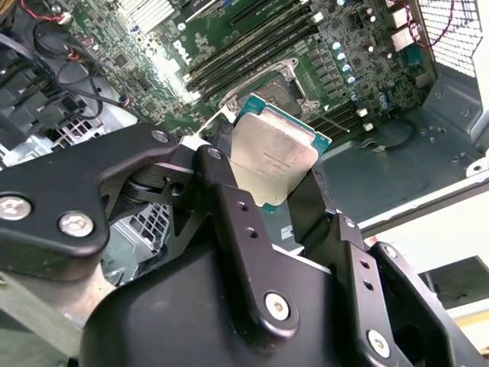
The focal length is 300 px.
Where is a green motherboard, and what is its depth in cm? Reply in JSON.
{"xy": [191, 59], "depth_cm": 33.1}
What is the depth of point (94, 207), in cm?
6.7
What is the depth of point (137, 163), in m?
0.09
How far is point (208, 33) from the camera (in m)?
0.32
